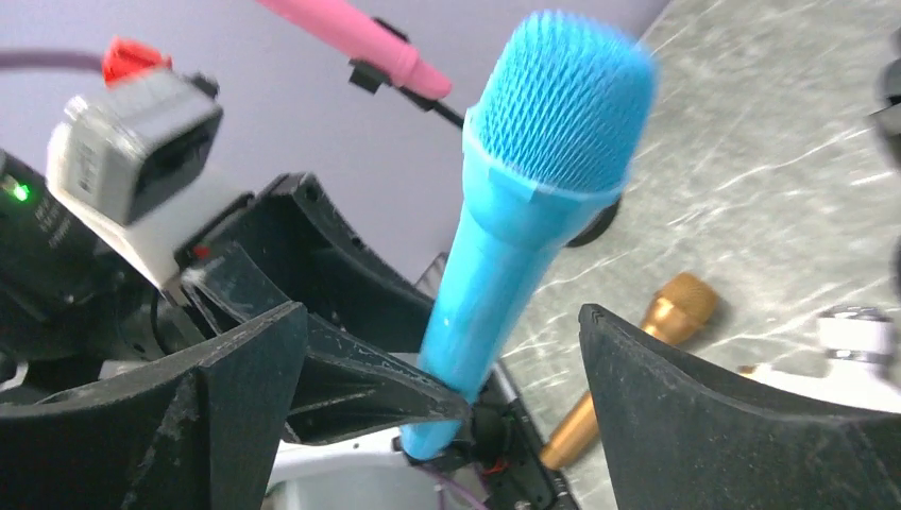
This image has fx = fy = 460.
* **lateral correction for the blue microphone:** right
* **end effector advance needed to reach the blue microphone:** 1.4 cm
